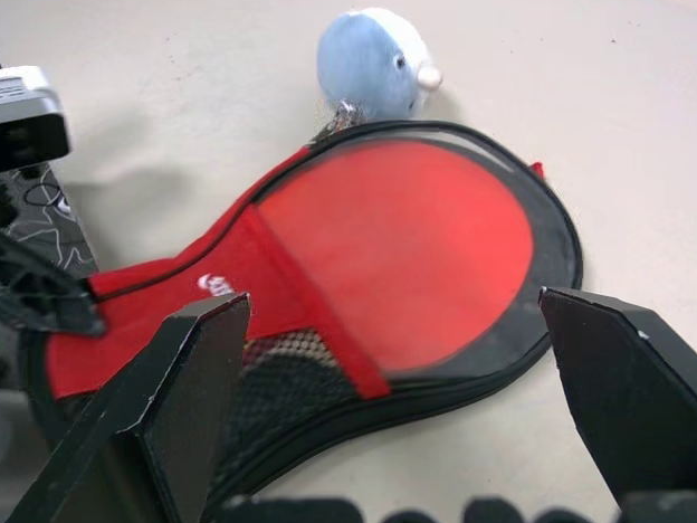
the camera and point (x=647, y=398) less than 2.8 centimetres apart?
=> no
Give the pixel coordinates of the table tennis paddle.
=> (x=406, y=255)
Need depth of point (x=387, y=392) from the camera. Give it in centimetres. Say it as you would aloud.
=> twenty centimetres
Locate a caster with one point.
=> not found
